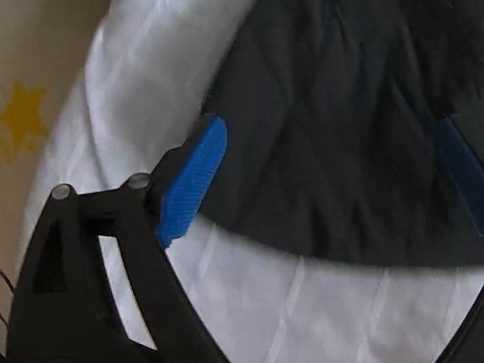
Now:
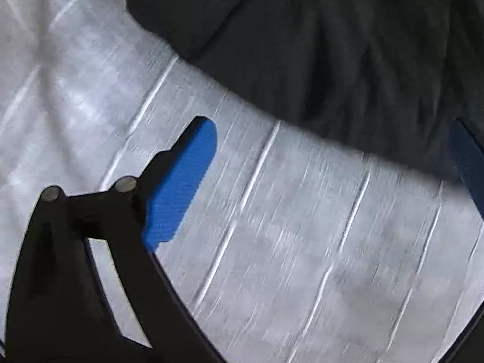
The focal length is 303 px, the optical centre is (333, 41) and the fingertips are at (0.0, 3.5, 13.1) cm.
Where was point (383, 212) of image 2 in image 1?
[405, 298]
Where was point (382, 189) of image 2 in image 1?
[403, 284]
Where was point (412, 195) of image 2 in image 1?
[430, 283]
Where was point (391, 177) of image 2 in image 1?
[410, 276]
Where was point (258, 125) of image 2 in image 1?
[289, 263]
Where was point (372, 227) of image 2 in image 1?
[397, 309]
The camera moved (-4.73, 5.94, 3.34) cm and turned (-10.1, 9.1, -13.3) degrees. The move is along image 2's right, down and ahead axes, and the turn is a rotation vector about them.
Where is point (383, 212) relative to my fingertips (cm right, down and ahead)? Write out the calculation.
Match in image 1: (405, 298)
Lens distortion: large, but it mostly cancels out here
With the camera's turn undone = (405, 298) rotated by (10.1, -9.1, 13.3) degrees = (303, 219)
Disparity in x = 303 − 383 = -80 px
Pixels from centre = 303 − 333 = -30 px
Depth = (focal length × move right − pixels from centre × move ahead) / disparity = (303 × (-4.73) − (-30) × 3.34) / (-80) = (-1433.19 − (-100.2)) / (-80) = -1332.99 / (-80) = 16.7 cm
Right of the camera ≈ 3.1 cm
Down from the camera ≈ 10.8 cm
Offset = (right, down, depth) − fingertips = (3.1, 10.8, 16.7) − (0.0, 3.5, 13.1) = (3.1, 7.3, 3.6) cm
Would the fingertips close on that exact spot? no
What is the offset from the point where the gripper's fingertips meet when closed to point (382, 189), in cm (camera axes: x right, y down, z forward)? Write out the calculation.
Match in image 1: (403, 284)
Lens distortion: large, but it mostly cancels out here
With the camera's turn undone = (403, 284) rotated by (10.1, -9.1, 13.3) degrees = (304, 208)
Disparity in x = 304 − 382 = -78 px
Pixels from centre = 304 − 333 = -29 px
Depth = (focal length × move right − pixels from centre × move ahead) / disparity = (303 × (-4.73) − (-29) × 3.34) / (-78) = (-1433.19 − (-96.86)) / (-78) = -1336.33 / (-78) = 17.1 cm
Right of the camera ≈ 3.1 cm
Down from the camera ≈ 9.2 cm
Offset = (right, down, depth) − fingertips = (3.1, 9.2, 17.1) − (0.0, 3.5, 13.1) = (3.1, 5.7, 4.0) cm
Would the fingertips close on that exact spot? no
